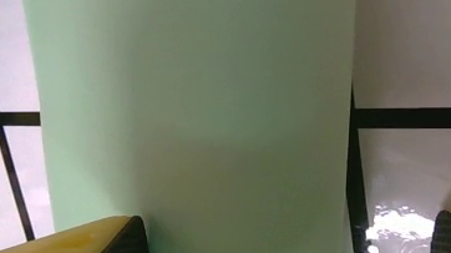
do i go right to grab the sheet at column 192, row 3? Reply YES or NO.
NO
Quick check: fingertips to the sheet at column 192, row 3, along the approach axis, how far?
That'd be 2.4 cm.
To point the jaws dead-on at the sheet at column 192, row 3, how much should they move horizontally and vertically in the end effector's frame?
The gripper should go 1.9 cm left and 3.8 cm up.
